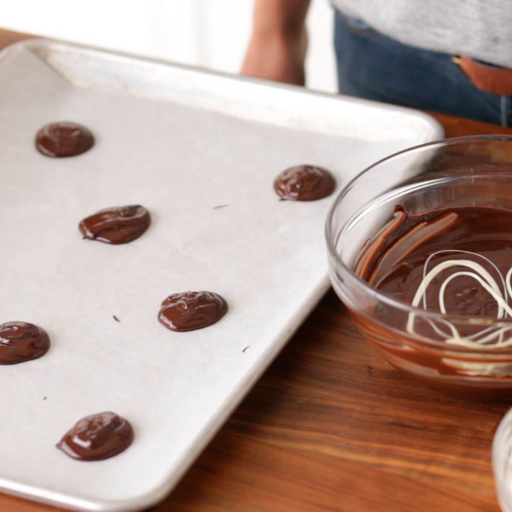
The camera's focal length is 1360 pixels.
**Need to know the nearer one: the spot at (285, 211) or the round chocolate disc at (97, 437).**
the round chocolate disc at (97, 437)

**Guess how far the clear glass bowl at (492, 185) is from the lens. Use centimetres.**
92.0 cm

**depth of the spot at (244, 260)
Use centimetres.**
92.9 cm

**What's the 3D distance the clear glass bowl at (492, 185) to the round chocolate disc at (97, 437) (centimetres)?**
31.0 cm

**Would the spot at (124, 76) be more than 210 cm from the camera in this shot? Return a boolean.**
false

